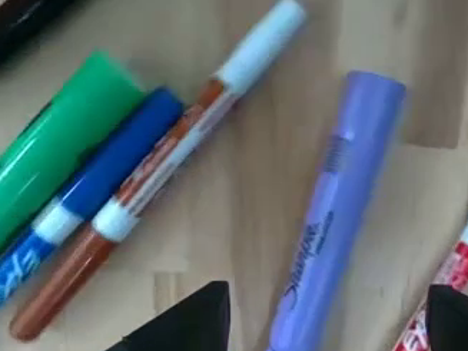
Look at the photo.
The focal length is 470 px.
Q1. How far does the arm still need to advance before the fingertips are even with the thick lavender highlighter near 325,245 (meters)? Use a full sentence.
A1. The remaining forward travel before the fingers are even with the thick lavender highlighter near 325,245 is 0.040 m.

